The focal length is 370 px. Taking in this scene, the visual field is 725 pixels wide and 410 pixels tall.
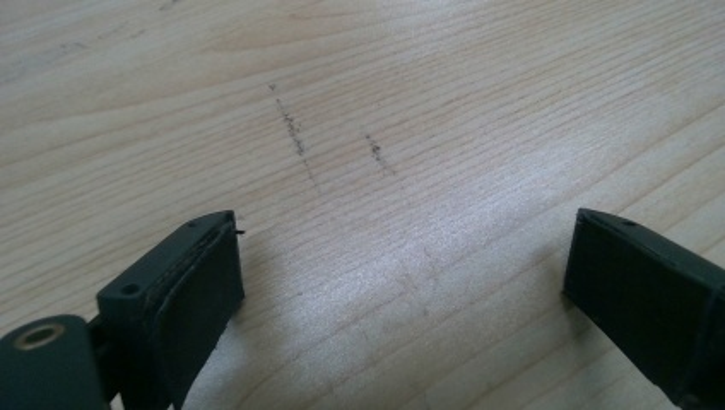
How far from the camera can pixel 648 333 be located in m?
0.064

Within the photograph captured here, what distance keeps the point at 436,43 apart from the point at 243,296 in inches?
4.01

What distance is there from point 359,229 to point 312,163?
2.6 centimetres

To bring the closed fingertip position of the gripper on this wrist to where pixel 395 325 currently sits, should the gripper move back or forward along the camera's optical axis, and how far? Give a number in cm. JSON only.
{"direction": "back", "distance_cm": 1.8}

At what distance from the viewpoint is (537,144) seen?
111 millimetres

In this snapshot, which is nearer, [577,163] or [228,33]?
[577,163]

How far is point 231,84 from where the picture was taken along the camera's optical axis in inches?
4.87

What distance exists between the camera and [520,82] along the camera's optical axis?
0.392ft

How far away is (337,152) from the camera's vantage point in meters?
0.113

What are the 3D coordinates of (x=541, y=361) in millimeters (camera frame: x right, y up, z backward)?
(44, -39, -90)

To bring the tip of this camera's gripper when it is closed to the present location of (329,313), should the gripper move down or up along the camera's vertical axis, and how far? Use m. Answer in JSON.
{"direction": "down", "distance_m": 0.022}

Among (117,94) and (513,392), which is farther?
(117,94)

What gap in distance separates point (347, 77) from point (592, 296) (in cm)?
9.3

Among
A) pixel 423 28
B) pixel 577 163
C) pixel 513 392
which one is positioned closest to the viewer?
pixel 513 392

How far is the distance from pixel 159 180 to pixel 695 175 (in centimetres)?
15.8

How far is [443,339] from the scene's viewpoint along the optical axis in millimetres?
93

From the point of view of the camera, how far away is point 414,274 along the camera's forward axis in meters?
0.099

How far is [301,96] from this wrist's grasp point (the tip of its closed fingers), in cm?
5.2

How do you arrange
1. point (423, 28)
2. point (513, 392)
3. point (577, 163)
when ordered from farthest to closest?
1. point (423, 28)
2. point (577, 163)
3. point (513, 392)

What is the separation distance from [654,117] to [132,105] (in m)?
0.167

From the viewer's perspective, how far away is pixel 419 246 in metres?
0.102

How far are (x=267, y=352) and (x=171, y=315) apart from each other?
1.48 inches

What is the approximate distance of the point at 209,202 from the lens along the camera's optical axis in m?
0.109

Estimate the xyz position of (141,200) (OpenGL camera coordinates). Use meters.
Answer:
(-0.066, 0.001, -0.110)

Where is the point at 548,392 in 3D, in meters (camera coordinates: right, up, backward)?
(0.045, -0.045, -0.088)

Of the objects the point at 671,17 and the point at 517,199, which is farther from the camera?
the point at 671,17

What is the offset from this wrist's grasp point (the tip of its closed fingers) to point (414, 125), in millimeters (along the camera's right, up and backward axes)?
(6, 31, -3)
